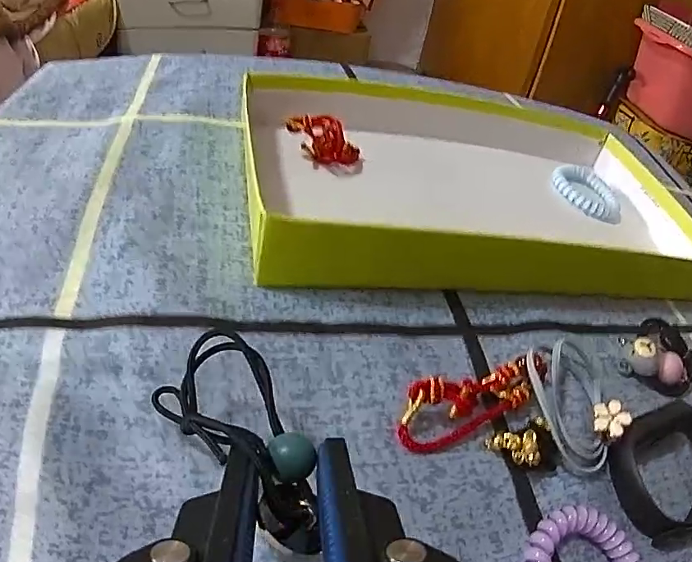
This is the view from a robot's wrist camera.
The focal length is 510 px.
<question>From this vantage point, how far off is the lime-green box seen at (455, 261) in centimeters?</question>
<answer>The depth is 20.3cm.</answer>
<question>distance camera the flower charm
I need it in centimeters.</question>
<answer>Around 16.8cm.</answer>
<question>is the surface at (14, 366) more distant from the lens than the red ornament seen at (324, 142)</question>
<answer>no</answer>
<question>At which pixel can you see the teal bead, and how far away, in centimeters?</question>
<answer>(293, 457), 11.3cm</answer>
<question>Say the depth of the surface at (151, 21). I need it in centimeters.</question>
<answer>Roughly 113.2cm from the viewpoint.</answer>
